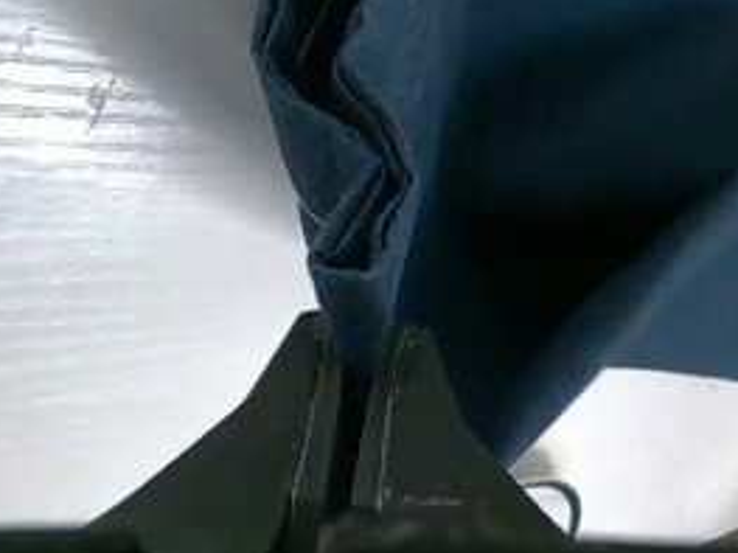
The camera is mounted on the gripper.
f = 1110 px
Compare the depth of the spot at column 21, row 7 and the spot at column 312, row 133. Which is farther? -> Farther: the spot at column 21, row 7
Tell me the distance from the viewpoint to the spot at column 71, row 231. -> Depth: 8.6in.
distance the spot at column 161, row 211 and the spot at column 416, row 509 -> Around 6.2in.
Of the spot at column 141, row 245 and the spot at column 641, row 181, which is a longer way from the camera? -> The spot at column 641, row 181 is deeper.
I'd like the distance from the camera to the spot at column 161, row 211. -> It's roughly 9.1in from the lens.
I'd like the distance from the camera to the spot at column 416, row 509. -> Roughly 3.3in.
